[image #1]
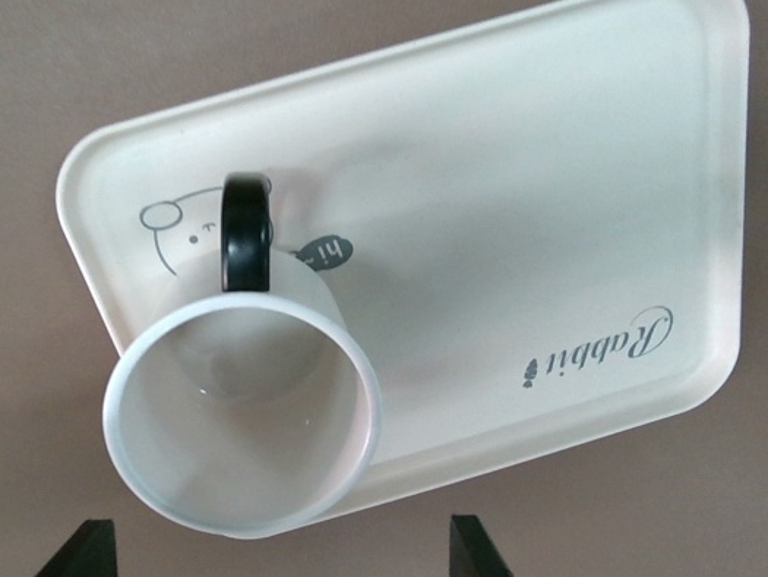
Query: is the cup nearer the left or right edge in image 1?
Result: left
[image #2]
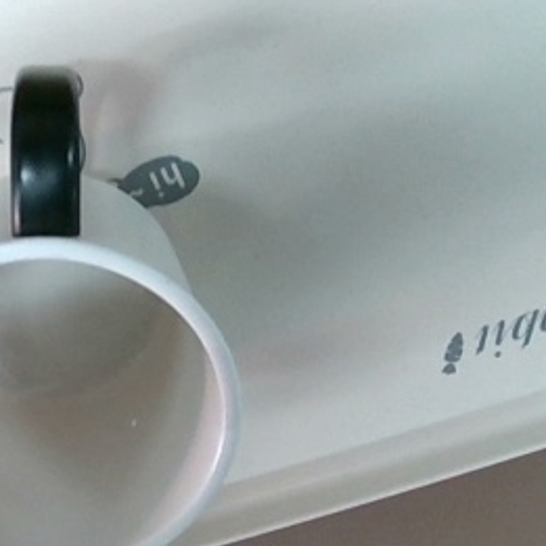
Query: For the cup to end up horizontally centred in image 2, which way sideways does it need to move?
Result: right
